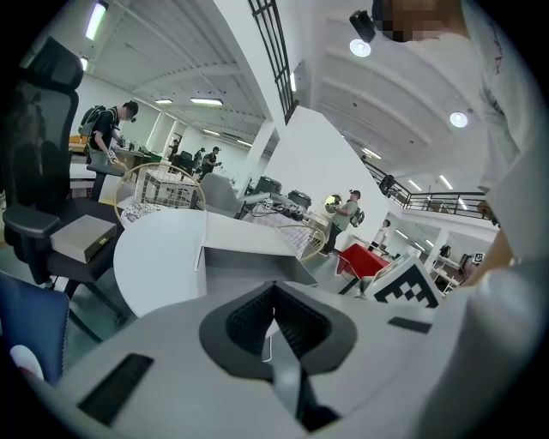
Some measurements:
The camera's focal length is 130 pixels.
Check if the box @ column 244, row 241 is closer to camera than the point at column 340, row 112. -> Yes.
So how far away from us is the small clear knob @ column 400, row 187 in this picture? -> I can't answer that: there isn't a small clear knob in the photo.
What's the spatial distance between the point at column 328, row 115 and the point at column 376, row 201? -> ~5.18 m.
